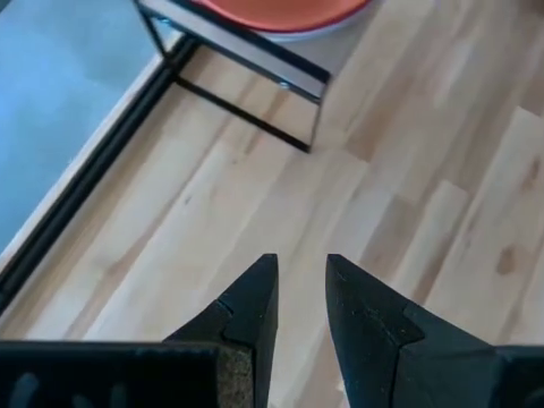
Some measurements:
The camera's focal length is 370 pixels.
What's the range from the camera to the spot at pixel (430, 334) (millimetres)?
62 millimetres
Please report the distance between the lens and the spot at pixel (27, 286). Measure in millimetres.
422 millimetres
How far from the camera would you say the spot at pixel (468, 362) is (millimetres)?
42 millimetres
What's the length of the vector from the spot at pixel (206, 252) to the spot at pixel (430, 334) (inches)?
15.3 inches
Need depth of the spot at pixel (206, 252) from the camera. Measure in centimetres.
43.3 centimetres
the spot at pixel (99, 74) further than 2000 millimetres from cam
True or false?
false
